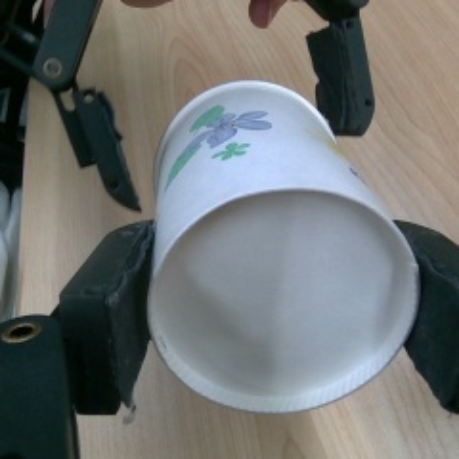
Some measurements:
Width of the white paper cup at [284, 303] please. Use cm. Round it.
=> 5
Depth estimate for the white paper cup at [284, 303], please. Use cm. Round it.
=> 8
